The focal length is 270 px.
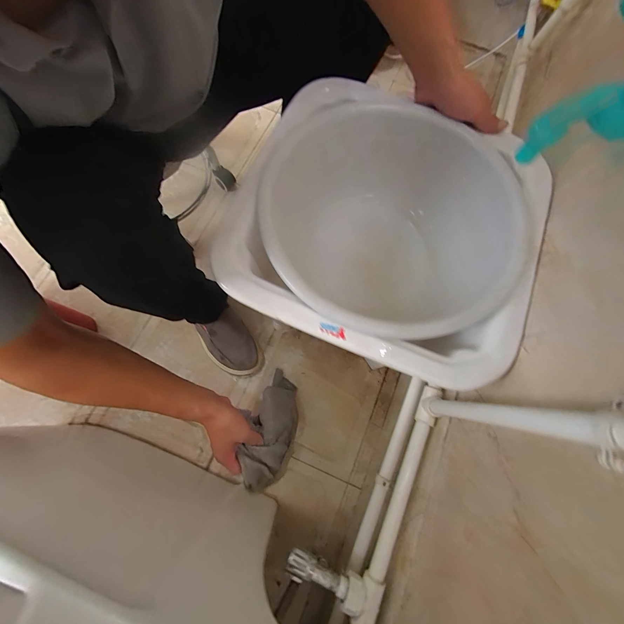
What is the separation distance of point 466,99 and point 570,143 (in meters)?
0.138

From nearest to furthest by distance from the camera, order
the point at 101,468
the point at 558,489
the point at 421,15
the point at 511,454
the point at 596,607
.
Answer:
the point at 596,607, the point at 558,489, the point at 511,454, the point at 421,15, the point at 101,468

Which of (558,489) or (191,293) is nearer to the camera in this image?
(558,489)

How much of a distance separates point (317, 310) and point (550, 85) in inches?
27.61

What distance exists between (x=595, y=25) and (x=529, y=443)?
71.2 cm

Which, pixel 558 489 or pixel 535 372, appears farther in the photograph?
pixel 535 372

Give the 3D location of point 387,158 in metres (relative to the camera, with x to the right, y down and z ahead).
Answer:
(0.127, -0.257, 0.458)

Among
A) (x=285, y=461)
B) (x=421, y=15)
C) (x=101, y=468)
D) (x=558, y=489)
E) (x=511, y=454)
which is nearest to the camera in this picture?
(x=558, y=489)

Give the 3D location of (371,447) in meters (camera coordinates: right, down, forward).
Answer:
(0.137, 0.310, 0.628)

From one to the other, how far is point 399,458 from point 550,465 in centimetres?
24.1

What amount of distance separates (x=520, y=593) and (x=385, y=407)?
0.435 metres

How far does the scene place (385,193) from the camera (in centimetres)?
48.4

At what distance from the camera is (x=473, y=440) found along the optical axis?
335 mm

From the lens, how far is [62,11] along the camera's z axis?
176 millimetres

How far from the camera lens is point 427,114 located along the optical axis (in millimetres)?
402

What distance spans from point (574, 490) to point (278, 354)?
0.555 meters

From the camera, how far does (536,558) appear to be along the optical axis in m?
0.210

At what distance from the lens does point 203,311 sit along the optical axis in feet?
2.023

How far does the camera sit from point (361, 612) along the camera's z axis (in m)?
0.344

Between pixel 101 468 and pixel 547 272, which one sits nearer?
pixel 547 272

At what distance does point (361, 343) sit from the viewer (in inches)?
12.25

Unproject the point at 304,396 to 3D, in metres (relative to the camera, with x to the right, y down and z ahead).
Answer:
(-0.018, 0.206, 0.665)

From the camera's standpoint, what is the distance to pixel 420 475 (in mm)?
402
